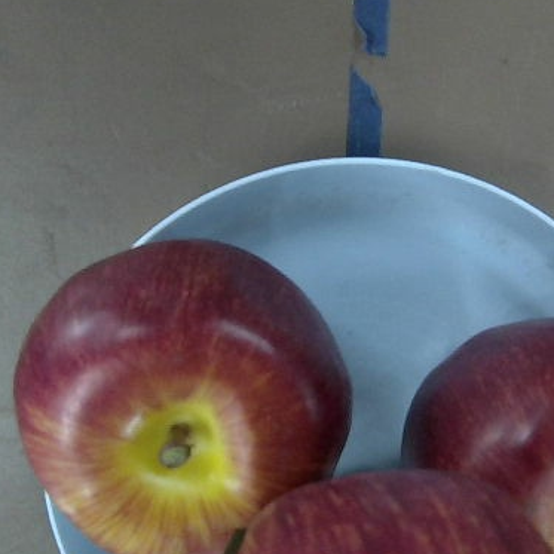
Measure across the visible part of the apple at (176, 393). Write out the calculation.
Physical span ≈ 7.1 cm
Opposite edges: (49, 495), (303, 294)
Span in the image = sqrt((303 - 49)^2 + (495 - 294)^2) = 324 px
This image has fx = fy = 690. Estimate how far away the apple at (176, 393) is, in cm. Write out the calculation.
Depth = focal length * physical span / span in the image = 690 * 7.1 / 324 = 15.1 cm
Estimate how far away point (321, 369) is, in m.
0.151
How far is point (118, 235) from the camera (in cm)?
20.6
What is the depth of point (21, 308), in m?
0.210
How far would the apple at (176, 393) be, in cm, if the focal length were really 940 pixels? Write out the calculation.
Depth = focal length * physical span / span in the image = 940 * 7.1 / 324 = 20.6 cm
